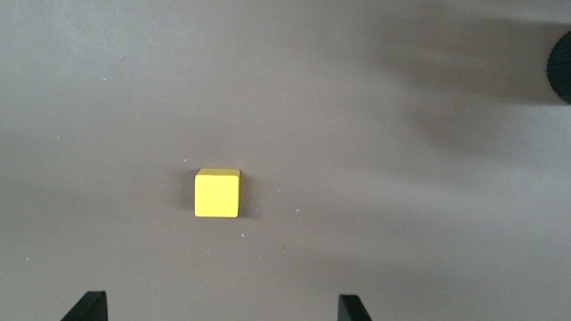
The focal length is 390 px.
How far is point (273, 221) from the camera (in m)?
0.51
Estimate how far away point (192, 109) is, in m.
0.49
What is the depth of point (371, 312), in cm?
52.0
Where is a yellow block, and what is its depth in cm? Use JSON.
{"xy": [216, 185], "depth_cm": 44.9}
